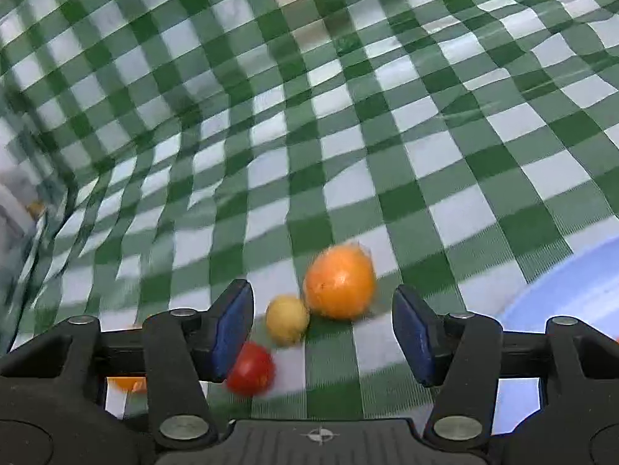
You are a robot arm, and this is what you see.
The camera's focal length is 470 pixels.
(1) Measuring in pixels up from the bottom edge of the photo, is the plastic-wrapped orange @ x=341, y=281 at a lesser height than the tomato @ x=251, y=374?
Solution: No.
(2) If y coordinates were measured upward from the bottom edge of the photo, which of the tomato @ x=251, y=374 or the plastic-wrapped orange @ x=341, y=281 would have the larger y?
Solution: The plastic-wrapped orange.
